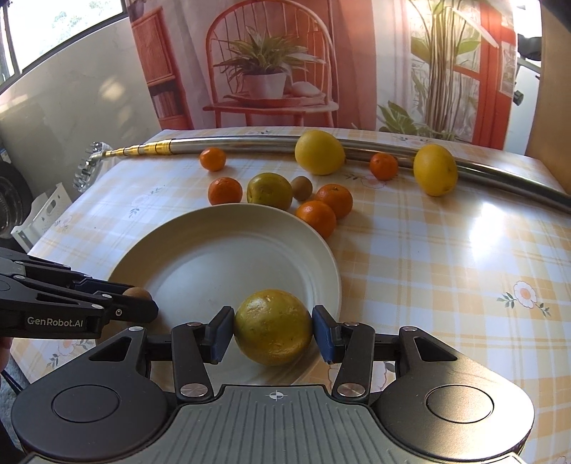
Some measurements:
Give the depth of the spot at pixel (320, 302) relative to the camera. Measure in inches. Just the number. 7.3
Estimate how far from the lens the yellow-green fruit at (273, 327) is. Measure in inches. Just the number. 4.8
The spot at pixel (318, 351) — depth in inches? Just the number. 5.1
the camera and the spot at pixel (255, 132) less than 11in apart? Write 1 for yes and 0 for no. 0
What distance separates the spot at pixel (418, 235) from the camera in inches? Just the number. 9.1
